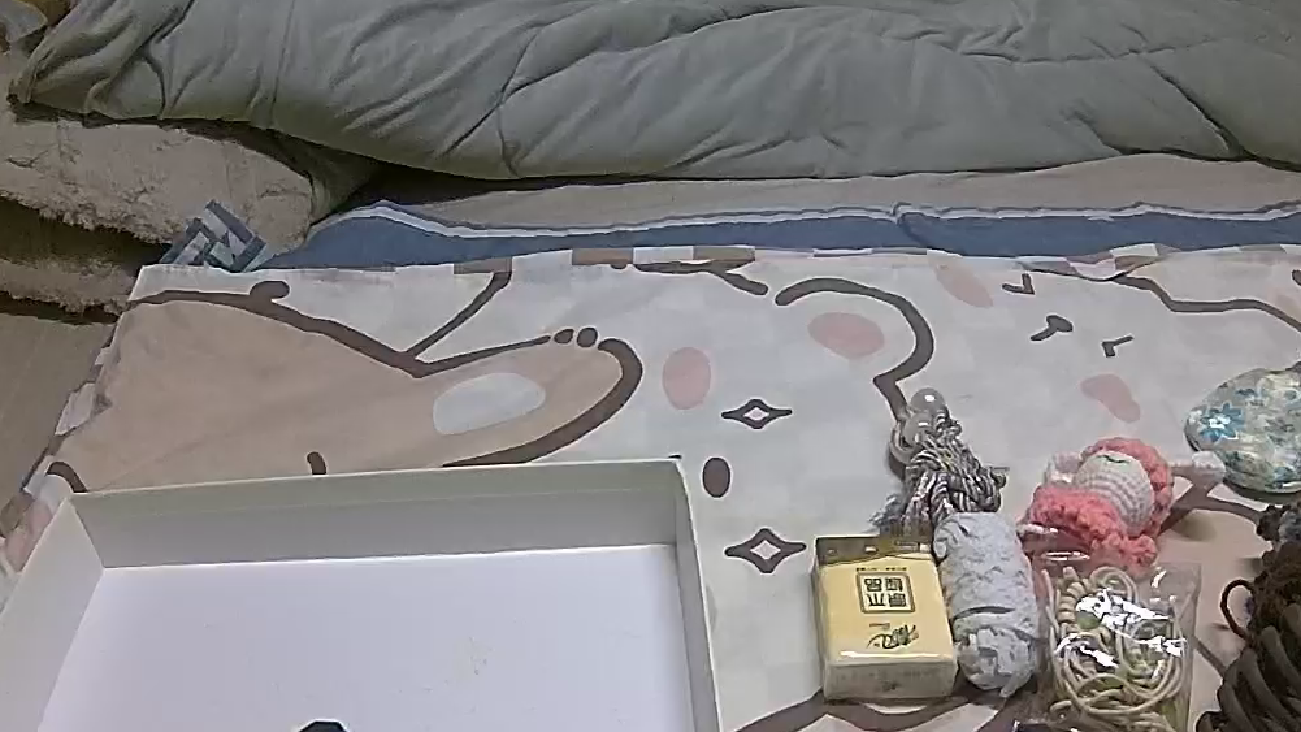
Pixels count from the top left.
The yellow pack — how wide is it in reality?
around 5.6 centimeters
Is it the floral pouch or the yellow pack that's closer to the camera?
the yellow pack
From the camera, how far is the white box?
around 40.7 centimeters
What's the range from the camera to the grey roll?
around 38.5 centimeters
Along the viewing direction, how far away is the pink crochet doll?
around 41.3 centimeters
